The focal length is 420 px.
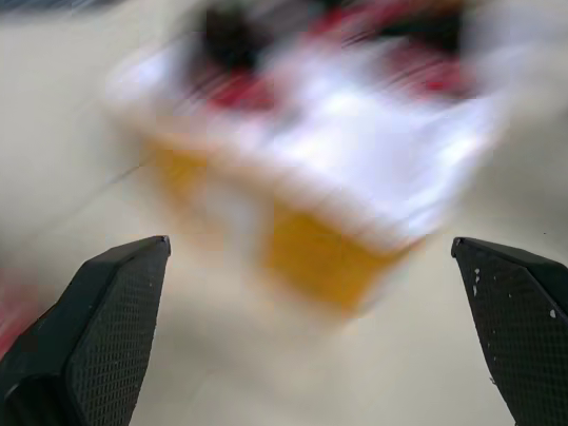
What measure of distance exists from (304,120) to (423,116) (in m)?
0.064

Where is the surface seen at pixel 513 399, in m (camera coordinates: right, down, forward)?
(0.043, 0.035, 0.078)

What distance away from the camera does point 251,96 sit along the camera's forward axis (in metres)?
0.210

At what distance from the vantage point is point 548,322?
68 mm

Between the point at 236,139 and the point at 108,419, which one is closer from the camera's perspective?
the point at 108,419

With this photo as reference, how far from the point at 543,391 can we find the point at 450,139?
0.163 meters

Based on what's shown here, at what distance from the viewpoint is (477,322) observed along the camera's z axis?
0.304 ft

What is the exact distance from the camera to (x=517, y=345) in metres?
0.077

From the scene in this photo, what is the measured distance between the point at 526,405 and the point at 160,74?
19.6 cm

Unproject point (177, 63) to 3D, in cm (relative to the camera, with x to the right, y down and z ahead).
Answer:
(-5.3, -7.4, 20.5)

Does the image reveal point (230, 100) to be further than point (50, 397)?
Yes

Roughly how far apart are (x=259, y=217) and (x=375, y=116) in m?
0.082

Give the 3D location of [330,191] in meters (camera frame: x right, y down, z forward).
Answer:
(0.020, -0.009, 0.177)

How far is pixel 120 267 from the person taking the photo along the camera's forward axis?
0.241ft

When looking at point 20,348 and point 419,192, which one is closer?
point 20,348

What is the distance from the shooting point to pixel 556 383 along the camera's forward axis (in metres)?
0.066

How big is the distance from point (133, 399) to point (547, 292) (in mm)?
75

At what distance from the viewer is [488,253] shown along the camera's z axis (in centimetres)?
8.8

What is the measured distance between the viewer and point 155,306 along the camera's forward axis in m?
0.092

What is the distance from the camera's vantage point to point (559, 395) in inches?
2.56

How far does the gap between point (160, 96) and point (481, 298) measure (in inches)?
6.66
